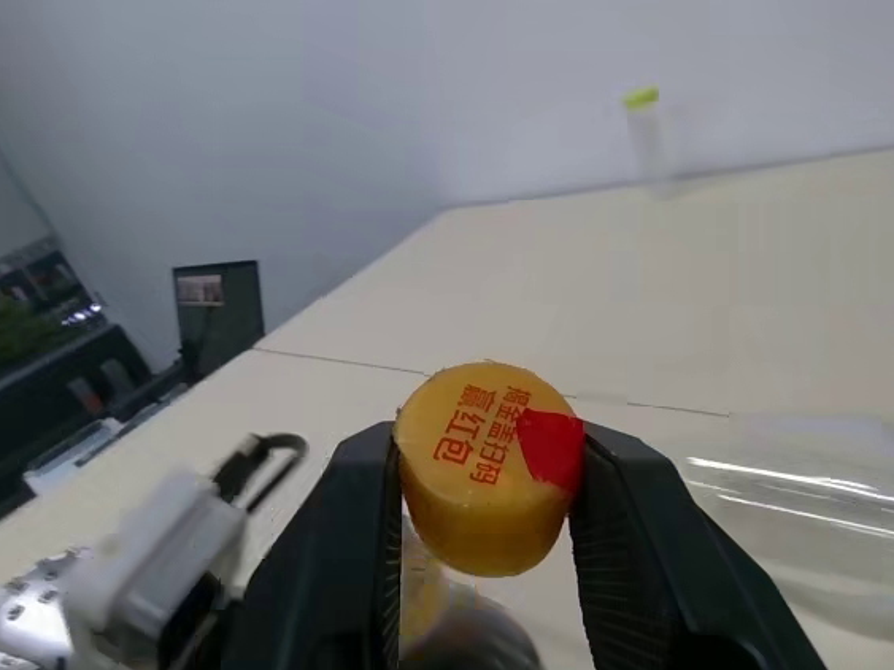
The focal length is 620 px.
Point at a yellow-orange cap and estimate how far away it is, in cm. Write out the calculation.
Pixel: (483, 465)
Endpoints: (489, 362), (489, 577)
Apparent size = 577 − 362 = 215 px
Actual size ≈ 3.2 cm
Depth = focal length × actual size ÷ apparent size = 620 × 3.2 ÷ 215 = 9.2 cm
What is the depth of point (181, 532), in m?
0.155
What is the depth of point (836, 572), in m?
0.251
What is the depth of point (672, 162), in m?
0.667
